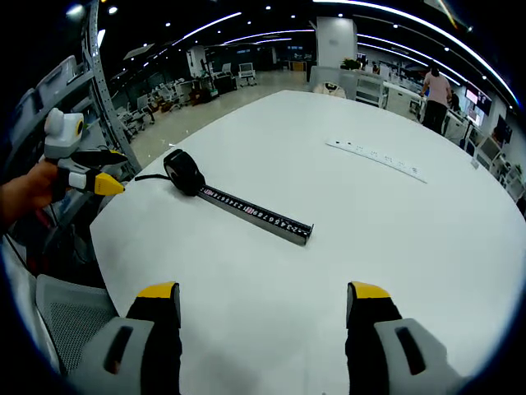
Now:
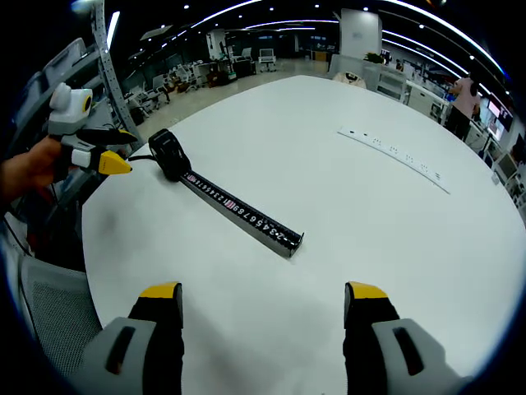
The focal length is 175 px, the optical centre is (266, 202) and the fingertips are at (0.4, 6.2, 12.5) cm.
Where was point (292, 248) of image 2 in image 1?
[306, 236]
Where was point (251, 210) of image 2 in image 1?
[268, 212]
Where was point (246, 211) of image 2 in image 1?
[265, 214]
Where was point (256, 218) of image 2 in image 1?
[274, 218]
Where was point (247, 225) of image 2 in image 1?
[267, 224]
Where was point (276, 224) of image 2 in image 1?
[290, 220]
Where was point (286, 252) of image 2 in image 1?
[301, 241]
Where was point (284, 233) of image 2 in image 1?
[298, 226]
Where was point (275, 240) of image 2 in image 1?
[292, 233]
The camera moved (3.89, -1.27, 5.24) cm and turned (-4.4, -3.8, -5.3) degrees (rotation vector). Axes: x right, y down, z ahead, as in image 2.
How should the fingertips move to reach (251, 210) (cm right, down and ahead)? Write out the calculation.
Match in image 1: (268, 212)
Lens distortion: small
Corrected for the turn = (268, 212) rotated by (4.4, 3.8, 5.3) degrees = (279, 199)
Shift in x = 279 − 251 = 28 px
Pixels from centre = 279 − 266 = 13 px
Depth = (focal length × move right − pixels from centre × move ahead) ÷ shift = (175 × 3.89 − 13 × 5.24) ÷ 28 = (680.75 − 68.12) ÷ 28 = 612.63 ÷ 28 = 21.9 cm
Right of the camera = (x − centre x) × depth ÷ focal length = (251 − 266) × 21.9 ÷ 175 = -1.9 cm
Down from the camera = (y − centre y) × depth ÷ focal length = (210 − 202) × 21.9 ÷ 175 = 1.0 cm
From the fingertips = (right, down, depth) − fingertips = (-1.9, 1.0, 21.9) − (0.4, 6.2, 12.5) = (-2.3, -5.2, 9.4) cm
Is that point where the fingertips would close? no
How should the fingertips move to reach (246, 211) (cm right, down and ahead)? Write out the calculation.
Match in image 1: (265, 214)
Lens distortion: small
Corrected for the turn = (265, 214) rotated by (4.4, 3.8, 5.3) degrees = (276, 201)
Shift in x = 276 − 246 = 30 px
Pixels from centre = 276 − 266 = 10 px
Depth = (focal length × move right − pixels from centre × move ahead) ÷ shift = (175 × 3.89 − 10 × 5.24) ÷ 30 = (680.75 − 52.4) ÷ 30 = 628.35 ÷ 30 = 20.9 cm
Right of the camera = (x − centre x) × depth ÷ focal length = (246 − 266) × 20.9 ÷ 175 = -2.4 cm
Down from the camera = (y − centre y) × depth ÷ focal length = (211 − 202) × 20.9 ÷ 175 = 1.1 cm
From the fingertips = (right, down, depth) − fingertips = (-2.4, 1.1, 20.9) − (0.4, 6.2, 12.5) = (-2.8, -5.1, 8.4) cm
Is that point where the fingertips would close? no
